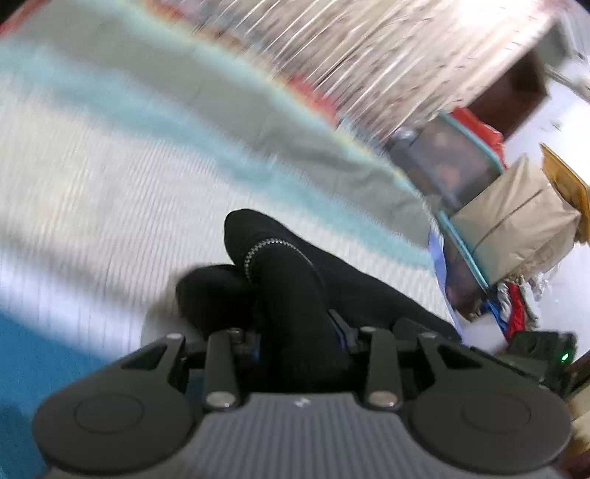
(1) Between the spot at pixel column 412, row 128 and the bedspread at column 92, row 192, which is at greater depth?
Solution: the spot at pixel column 412, row 128
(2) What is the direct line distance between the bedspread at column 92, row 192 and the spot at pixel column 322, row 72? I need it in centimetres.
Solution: 119.0 centimetres
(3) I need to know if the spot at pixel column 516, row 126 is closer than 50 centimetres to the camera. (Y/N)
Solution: N
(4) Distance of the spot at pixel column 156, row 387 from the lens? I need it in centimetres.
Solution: 5.8 centimetres
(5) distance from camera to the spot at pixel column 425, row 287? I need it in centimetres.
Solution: 71.8 centimetres
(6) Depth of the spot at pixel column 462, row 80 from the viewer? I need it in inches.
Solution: 42.5 inches
